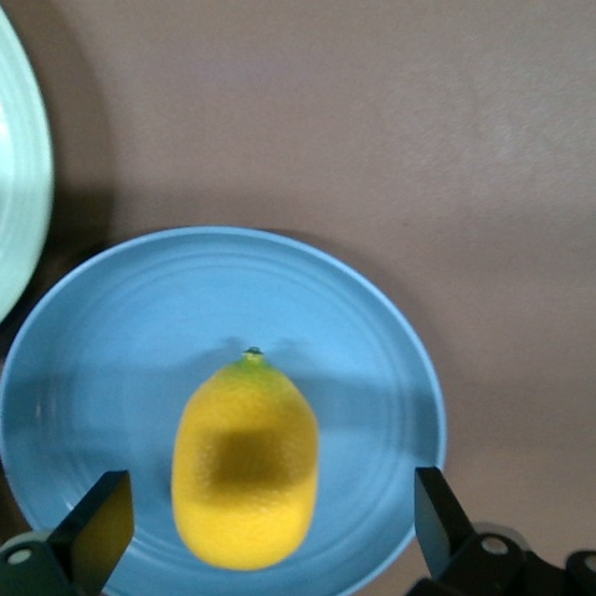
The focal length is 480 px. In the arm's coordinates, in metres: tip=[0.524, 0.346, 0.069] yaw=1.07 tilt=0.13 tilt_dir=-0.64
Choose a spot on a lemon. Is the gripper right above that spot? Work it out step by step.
Lemon: at (245, 466)
Going straight down, the gripper lands at: (276, 455)
Error right in the image ≈ -0.011 m
Error up in the image ≈ -0.003 m
Image right, in the arm's axes = (cos(yaw), sin(yaw)) = (cos(1.07), sin(1.07)) = (0.480, 0.877)
Image up, in the arm's axes = (-sin(yaw), cos(yaw)) = (-0.877, 0.480)
Move = error right · image right + error up · image up = -0.011 · (0.480, 0.877) + (-0.003) · (-0.877, 0.480) = (-0.003, -0.011) m
Goal = tip + move = (0.524, 0.346) + (-0.003, -0.011) = (0.521, 0.335) m
Length of the move = √((-0.003)² + (-0.011)²) = 0.011 m
Lined up (within 0.02 m)? 0.011 < 0.02, so yes
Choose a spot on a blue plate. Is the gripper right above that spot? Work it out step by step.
Blue plate: at (92, 373)
Going straight down, the gripper lands at: (276, 455)
Error right in the image ≈ -0.086 m
Error up in the image ≈ 0.013 m
Image right, in the arm's axes = (cos(yaw), sin(yaw)) = (cos(1.07), sin(1.07)) = (0.480, 0.877)
Image up, in the arm's axes = (-sin(yaw), cos(yaw)) = (-0.877, 0.480)
Move = error right · image right + error up · image up = -0.086 · (0.480, 0.877) + 0.013 · (-0.877, 0.480) = (-0.053, -0.069) m
Goal = tip + move = (0.524, 0.346) + (-0.053, -0.069) = (0.471, 0.277) m
Length of the move = √((-0.053)² + (-0.069)²) = 0.087 m
Lined up (within 0.02 m)? 0.087 ≥ 0.02, so no
